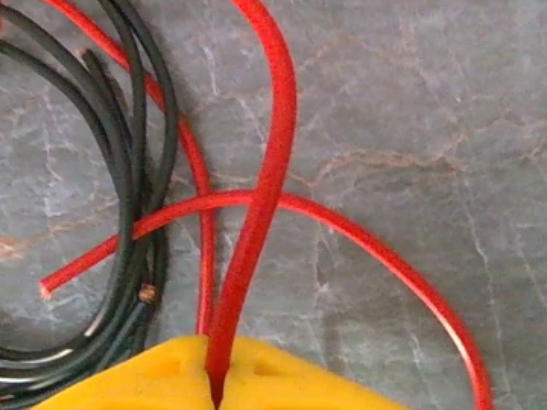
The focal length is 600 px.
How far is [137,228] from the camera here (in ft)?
0.446

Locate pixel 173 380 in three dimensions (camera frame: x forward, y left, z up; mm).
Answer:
(79, 13, -23)

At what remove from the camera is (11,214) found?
0.156m

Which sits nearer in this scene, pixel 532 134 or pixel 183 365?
pixel 183 365

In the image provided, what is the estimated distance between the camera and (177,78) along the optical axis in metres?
0.143

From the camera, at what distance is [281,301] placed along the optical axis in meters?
0.139

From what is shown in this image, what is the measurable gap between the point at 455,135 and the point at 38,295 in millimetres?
111

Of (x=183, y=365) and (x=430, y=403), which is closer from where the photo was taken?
(x=183, y=365)

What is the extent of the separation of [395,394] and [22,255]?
0.099 m

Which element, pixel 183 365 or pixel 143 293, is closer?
pixel 183 365

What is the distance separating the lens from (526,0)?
124 millimetres

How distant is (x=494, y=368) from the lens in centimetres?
12.9

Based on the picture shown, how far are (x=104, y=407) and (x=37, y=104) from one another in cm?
10.5

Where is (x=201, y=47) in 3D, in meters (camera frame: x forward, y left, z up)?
(0.141, 0.018, 0.038)

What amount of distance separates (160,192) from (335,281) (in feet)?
0.147

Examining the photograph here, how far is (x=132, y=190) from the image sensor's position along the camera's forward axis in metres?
0.136

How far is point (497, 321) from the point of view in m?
0.128

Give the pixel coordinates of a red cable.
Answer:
(284, 128)
